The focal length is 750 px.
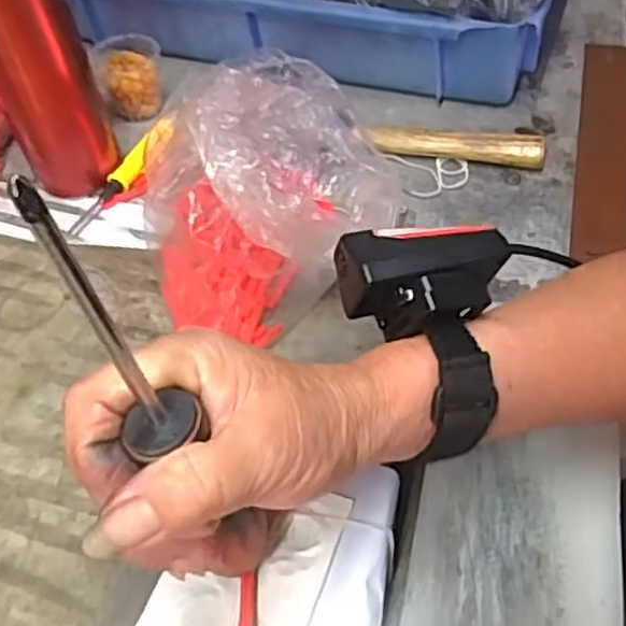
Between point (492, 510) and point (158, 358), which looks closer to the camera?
point (158, 358)

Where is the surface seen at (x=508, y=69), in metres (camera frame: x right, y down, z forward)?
(0.143, -0.180, 0.527)

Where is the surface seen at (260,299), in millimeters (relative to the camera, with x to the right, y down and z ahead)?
(-28, -9, 445)

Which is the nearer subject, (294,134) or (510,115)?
(294,134)

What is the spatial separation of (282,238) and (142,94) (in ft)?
0.766

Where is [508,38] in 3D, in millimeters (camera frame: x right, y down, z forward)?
(136, -193, 498)

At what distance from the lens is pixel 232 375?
253mm

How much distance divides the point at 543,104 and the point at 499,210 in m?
0.124

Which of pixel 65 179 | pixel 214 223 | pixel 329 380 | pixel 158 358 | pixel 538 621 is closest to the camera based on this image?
pixel 158 358

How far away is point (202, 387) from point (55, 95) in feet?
1.052

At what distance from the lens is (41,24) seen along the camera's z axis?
18.06 inches

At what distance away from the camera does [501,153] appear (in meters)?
0.506

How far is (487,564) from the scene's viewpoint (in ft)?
1.139

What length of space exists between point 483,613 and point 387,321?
0.135m

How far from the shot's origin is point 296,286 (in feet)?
1.500

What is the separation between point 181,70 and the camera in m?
0.642

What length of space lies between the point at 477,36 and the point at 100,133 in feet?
0.876

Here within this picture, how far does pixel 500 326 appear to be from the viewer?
30.3 centimetres

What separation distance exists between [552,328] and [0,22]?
35.8 centimetres

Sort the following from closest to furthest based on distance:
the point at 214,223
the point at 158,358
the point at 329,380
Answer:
the point at 158,358
the point at 329,380
the point at 214,223

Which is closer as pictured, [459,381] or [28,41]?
[459,381]

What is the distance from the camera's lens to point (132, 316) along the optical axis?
47.3 cm

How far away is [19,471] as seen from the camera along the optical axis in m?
0.424
